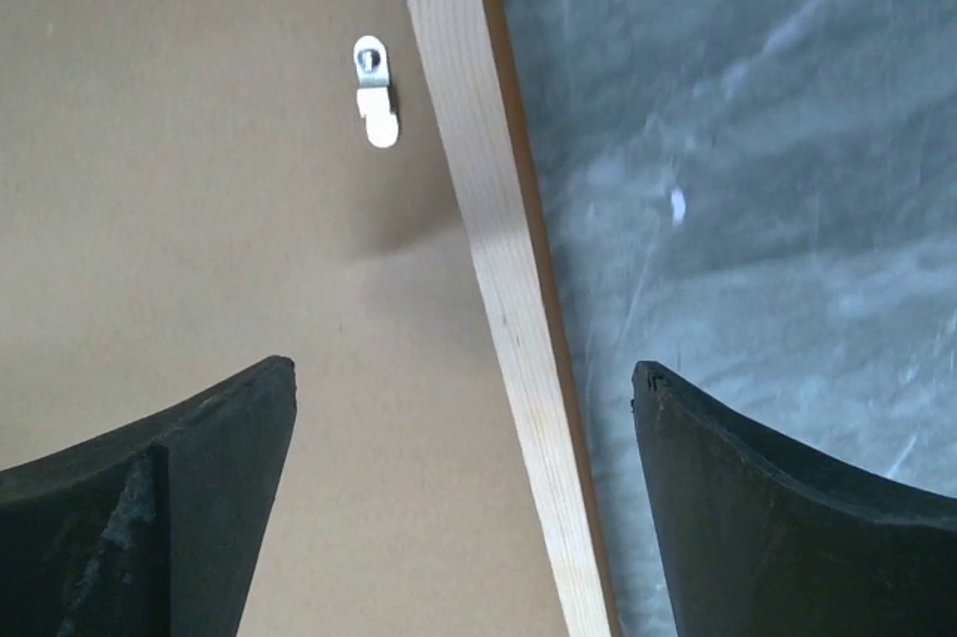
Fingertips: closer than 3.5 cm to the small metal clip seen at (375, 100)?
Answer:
Nope.
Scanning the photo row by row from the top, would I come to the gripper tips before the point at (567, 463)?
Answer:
Yep.
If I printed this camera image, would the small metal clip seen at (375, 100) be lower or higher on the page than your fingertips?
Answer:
Higher.
